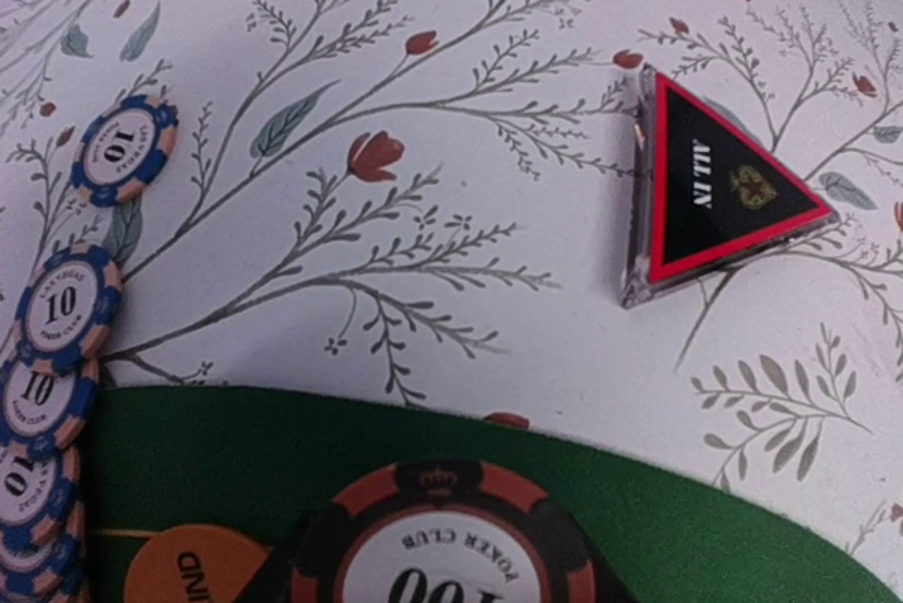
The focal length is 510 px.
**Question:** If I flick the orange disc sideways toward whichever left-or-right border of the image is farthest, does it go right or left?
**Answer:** Right

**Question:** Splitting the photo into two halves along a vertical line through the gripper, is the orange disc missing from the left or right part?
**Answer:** Right

